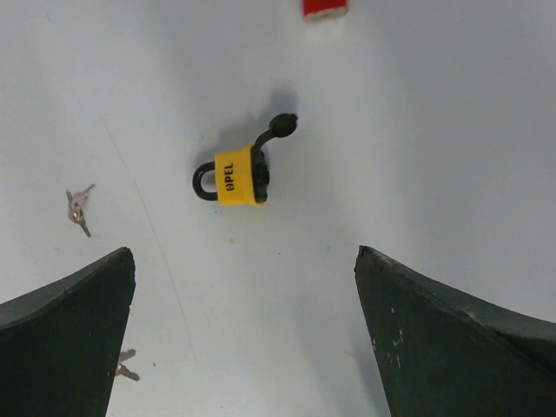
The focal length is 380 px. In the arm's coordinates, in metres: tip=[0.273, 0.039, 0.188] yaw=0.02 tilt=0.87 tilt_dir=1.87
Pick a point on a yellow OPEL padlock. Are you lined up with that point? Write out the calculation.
Yellow OPEL padlock: at (239, 167)
Going straight down, the gripper lands at: (311, 217)
Gap right in the image: about -0.053 m
Gap up in the image: about 0.042 m
Image right, in the arm's axes = (cos(yaw), sin(yaw)) = (cos(0.02), sin(0.02)) = (1.000, 0.020)
Image up, in the arm's axes = (-sin(yaw), cos(yaw)) = (-0.020, 1.000)
Move = gap right * image right + gap up * image up = -0.053 * (1.000, 0.020) + 0.042 * (-0.020, 1.000) = (-0.054, 0.041) m
Goal = tip + move = (0.273, 0.039) + (-0.054, 0.041) = (0.219, 0.080) m
Distance to move = sqrt((-0.054)^2 + 0.041^2) = 0.068 m
Lined up (within 0.02 m)? 0.068 >= 0.02, so no
